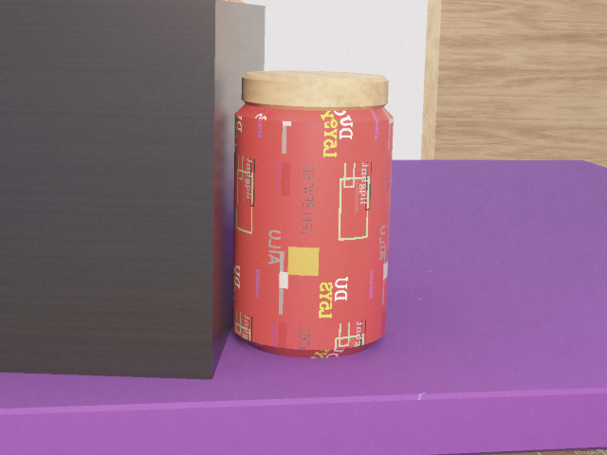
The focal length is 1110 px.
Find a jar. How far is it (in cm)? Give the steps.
Location: (311, 211)
Endpoints: (233, 213), (389, 215)
Size in pixels = √((389 − 233)² + (215 − 213)²) = 156 px
Actual size ≈ 7.7 cm
Depth = focal length × actual size ÷ size in pixels = 1110 × 7.7 ÷ 156 = 54.8 cm
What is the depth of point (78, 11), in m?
0.48
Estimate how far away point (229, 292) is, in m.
0.58
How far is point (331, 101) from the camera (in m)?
0.52
